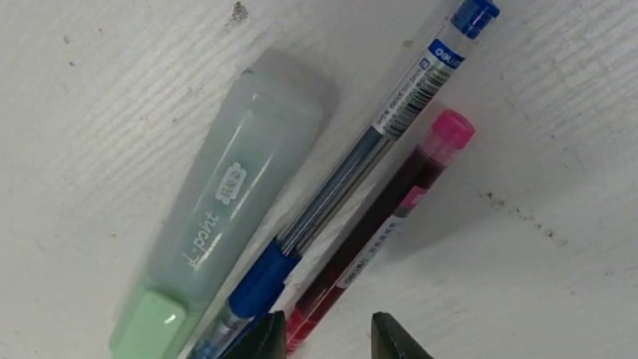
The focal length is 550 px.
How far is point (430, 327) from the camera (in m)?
0.176
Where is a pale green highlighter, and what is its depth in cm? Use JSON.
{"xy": [263, 130], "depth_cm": 13.3}
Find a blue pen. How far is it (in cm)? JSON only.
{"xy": [255, 297], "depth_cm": 16.8}
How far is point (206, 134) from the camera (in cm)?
15.0
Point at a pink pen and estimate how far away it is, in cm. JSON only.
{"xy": [449, 134], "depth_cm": 13.5}
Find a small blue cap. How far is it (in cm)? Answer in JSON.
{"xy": [477, 11], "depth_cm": 11.7}
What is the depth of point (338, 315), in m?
0.179
